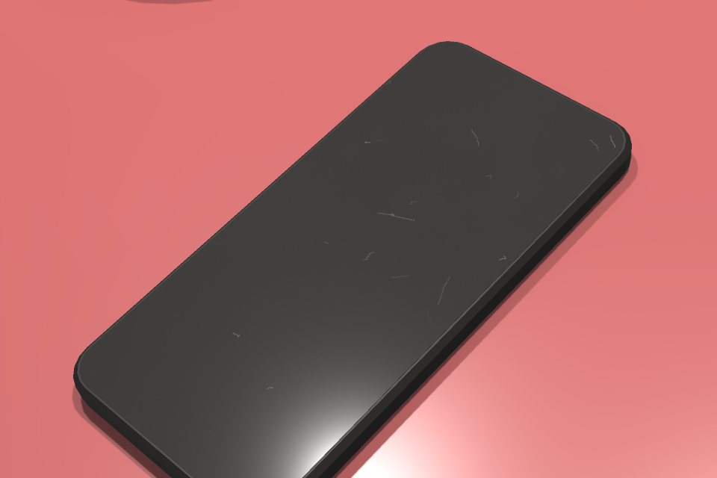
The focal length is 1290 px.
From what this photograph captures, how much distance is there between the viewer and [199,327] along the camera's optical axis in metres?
0.314

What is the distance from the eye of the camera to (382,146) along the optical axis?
34.2cm

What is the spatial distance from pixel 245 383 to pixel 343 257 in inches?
1.63

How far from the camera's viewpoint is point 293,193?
0.336 meters

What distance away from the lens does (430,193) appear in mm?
329

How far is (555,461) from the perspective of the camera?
288 millimetres

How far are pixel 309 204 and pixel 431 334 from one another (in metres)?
0.052

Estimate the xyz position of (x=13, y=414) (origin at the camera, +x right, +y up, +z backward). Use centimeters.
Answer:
(-8.4, -4.3, -31.5)

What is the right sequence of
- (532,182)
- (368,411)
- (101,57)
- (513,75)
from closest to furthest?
(368,411) < (532,182) < (513,75) < (101,57)

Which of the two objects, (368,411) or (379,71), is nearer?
(368,411)

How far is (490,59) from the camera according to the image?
14.01 inches

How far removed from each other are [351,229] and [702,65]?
11.0cm

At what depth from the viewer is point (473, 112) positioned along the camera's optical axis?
13.56 inches

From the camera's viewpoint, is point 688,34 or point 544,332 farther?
point 688,34

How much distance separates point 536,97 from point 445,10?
53 mm

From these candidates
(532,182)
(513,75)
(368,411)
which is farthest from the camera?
(513,75)

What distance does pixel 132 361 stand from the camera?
31.0cm

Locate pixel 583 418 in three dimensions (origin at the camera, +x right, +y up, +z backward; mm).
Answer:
(51, -41, -294)

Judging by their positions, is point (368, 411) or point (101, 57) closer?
point (368, 411)

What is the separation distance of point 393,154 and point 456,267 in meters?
0.041

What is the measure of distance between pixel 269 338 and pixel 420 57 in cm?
9.8

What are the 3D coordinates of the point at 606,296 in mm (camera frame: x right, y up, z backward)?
(60, -14, -313)

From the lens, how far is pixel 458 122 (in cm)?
34.3
